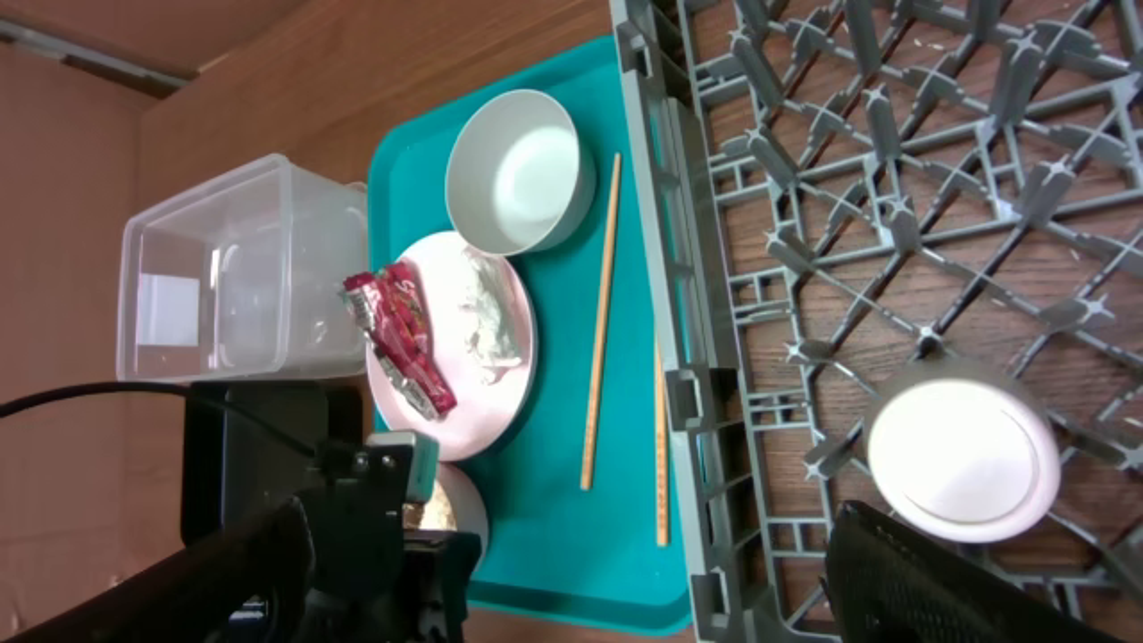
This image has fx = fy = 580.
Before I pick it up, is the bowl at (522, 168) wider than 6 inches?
No

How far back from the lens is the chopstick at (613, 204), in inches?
The distance between the lens and the chopstick at (613, 204) is 16.3 inches.

